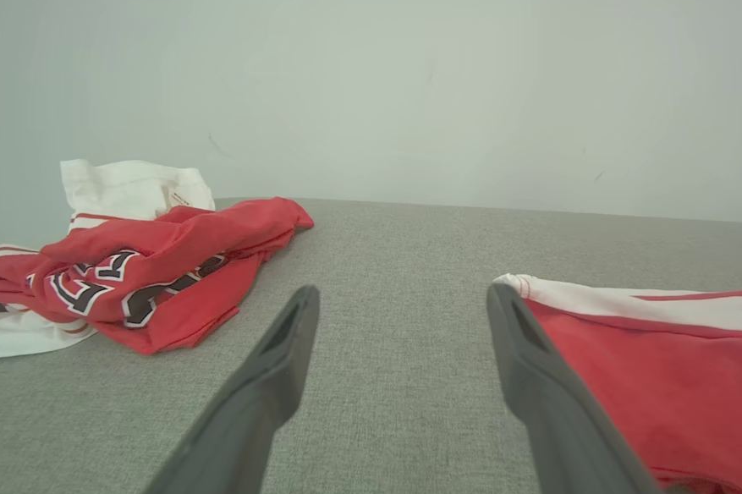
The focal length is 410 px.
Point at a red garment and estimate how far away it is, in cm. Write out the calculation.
Location: (110, 277)
Edge pixels: (124, 219), (150, 353)
Size in pixels = √((150 − 124)² + (353 − 219)²) = 136 px
True size ≈ 8.5 cm
Distance from the camera = focal length × true size ÷ size in pixels = 410 × 8.5 ÷ 136 = 25.6 cm
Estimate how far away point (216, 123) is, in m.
0.595
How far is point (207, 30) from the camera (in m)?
0.535
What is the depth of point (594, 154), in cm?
59.9
